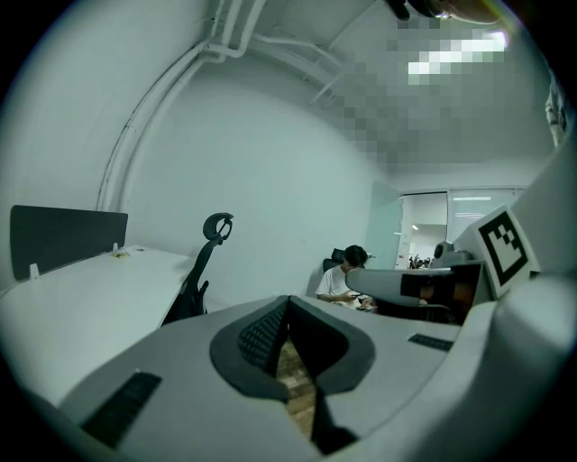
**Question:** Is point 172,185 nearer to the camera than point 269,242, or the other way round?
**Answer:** point 172,185

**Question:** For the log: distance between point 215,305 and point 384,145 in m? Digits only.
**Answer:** 3.57

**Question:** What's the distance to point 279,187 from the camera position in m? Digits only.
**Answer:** 1.37

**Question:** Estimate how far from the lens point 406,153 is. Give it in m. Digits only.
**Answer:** 1.96

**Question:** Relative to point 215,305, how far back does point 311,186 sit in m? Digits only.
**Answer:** 0.41

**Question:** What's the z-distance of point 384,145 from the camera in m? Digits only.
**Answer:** 2.04

